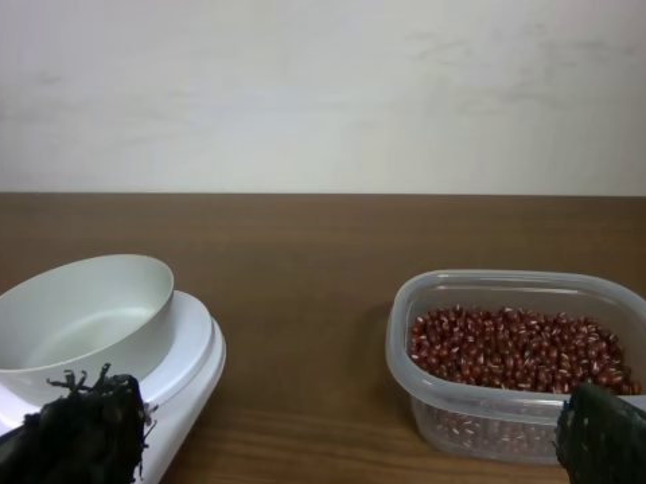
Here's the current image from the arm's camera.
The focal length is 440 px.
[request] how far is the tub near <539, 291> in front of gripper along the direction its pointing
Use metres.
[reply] 0.190 m
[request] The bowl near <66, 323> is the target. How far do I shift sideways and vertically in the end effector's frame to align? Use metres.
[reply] 0.218 m to the left and 0.119 m down
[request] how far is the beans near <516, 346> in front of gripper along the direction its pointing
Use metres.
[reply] 0.153 m
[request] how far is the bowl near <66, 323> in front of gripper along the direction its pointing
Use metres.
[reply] 0.195 m
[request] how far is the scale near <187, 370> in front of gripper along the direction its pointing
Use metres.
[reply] 0.155 m
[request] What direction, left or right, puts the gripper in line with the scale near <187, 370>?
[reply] Left
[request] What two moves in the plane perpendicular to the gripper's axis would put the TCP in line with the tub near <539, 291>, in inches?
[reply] 4.9 in to the right and 3.4 in down
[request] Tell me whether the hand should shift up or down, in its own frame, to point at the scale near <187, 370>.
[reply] Down
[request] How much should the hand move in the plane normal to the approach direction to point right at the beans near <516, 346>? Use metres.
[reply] 0.099 m to the right and 0.105 m down
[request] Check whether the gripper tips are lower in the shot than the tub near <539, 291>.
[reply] Yes
